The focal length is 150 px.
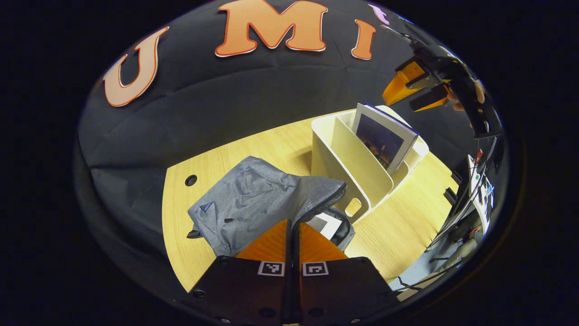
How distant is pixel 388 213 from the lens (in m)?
0.33

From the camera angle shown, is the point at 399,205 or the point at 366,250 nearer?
the point at 366,250

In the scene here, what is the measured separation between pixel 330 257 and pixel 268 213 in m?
0.28

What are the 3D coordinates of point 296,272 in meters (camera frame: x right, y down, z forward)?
(0.004, 0.073, 0.064)

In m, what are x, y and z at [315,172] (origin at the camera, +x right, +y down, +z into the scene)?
(0.080, 0.024, 0.424)

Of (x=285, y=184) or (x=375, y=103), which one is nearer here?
(x=285, y=184)

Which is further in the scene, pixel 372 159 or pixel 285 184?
pixel 285 184

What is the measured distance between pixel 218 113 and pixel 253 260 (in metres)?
0.52

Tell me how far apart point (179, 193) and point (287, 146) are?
0.48 meters

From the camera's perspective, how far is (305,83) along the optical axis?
0.49m

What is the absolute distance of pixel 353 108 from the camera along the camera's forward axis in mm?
760

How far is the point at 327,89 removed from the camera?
563mm

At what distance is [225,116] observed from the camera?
1.527 ft

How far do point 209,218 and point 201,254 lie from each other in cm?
14.1

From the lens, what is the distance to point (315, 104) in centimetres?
62.2

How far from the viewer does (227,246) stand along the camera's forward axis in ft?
0.93

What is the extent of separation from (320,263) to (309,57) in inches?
23.97

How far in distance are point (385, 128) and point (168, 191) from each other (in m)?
0.78

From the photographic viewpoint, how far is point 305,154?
0.53 m

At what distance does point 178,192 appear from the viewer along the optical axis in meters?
0.43

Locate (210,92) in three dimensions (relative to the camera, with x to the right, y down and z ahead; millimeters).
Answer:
(-250, -266, 354)

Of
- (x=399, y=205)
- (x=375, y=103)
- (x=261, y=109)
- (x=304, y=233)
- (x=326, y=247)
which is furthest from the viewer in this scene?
(x=375, y=103)

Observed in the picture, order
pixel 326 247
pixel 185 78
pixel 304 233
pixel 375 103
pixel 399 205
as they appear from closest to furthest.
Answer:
pixel 326 247 < pixel 304 233 < pixel 185 78 < pixel 399 205 < pixel 375 103
